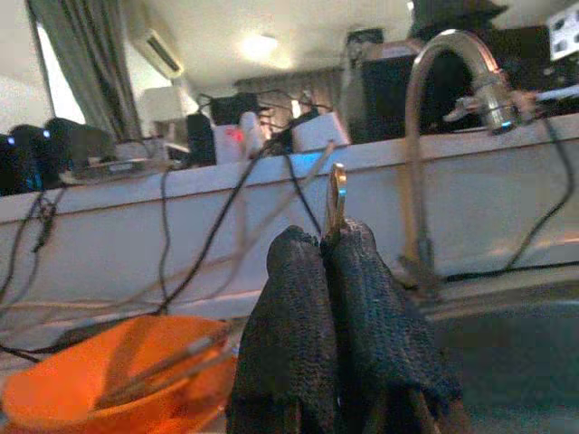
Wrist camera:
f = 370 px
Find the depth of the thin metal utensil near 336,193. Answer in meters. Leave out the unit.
0.089
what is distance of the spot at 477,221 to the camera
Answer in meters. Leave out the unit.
0.551
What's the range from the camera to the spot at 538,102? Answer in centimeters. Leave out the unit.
30.1
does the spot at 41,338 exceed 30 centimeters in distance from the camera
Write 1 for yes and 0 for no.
1
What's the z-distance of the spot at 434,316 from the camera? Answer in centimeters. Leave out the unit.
47.5
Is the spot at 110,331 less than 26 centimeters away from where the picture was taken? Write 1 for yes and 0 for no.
0
